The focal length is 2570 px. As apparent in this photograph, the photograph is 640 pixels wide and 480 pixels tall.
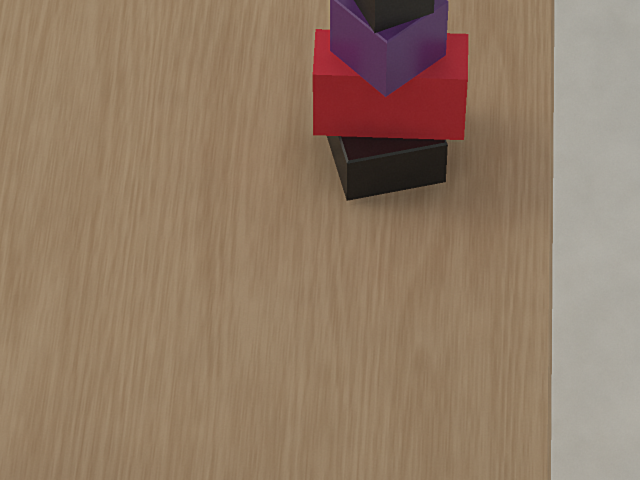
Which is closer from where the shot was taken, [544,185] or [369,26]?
[369,26]

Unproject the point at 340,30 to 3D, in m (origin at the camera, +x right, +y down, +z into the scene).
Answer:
(0.011, -0.109, 1.340)

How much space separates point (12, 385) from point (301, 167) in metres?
0.209

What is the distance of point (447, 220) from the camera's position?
1401 millimetres

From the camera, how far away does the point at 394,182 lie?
4.609 ft

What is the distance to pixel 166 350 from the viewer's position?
1349 millimetres

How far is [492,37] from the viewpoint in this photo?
1.482m

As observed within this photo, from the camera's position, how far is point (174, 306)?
136.6 centimetres

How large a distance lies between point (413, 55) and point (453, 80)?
2.9cm

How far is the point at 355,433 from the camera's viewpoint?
1317mm

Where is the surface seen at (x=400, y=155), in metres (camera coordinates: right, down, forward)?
(0.043, -0.046, 1.387)

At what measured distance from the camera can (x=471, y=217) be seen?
4.599 feet

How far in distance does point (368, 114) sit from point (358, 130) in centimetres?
1.5

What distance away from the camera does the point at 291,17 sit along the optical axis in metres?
1.492

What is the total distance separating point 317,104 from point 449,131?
0.242 feet

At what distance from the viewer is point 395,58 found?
1.324 meters

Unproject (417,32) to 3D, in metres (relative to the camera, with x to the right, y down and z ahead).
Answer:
(0.050, -0.107, 1.324)

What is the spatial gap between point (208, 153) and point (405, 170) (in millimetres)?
114

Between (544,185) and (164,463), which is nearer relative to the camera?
(164,463)

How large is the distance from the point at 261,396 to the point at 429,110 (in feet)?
0.588
